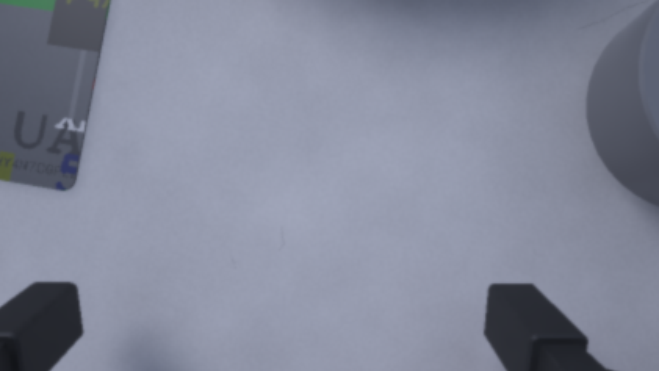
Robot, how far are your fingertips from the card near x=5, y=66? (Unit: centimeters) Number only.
9.3
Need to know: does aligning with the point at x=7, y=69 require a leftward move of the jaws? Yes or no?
Yes
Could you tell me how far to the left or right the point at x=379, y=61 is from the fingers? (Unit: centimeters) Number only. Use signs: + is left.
-2.2
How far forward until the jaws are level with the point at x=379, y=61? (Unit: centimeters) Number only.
3.3
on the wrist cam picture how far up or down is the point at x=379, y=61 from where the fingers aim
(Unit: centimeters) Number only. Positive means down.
-4.9
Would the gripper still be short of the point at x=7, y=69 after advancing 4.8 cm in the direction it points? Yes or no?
No
